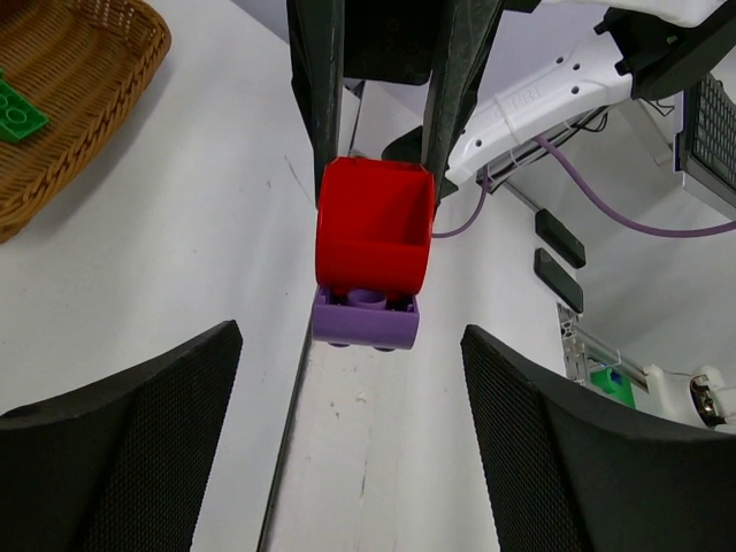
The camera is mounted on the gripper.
lateral move to align with the red lego at 374,224	Right: 0.8 cm
depth reading for the green lego at 17,109	35.8 cm
sideways alignment to the tray at 81,69	Left: 27.5 cm
approach-axis distance from fingertips to the red lego at 374,224	1.1 cm
the tray at 81,69 along-axis offset from fingertips	34.6 cm
the green lego at 17,109 horizontal offset from tool tip	Left: 27.8 cm
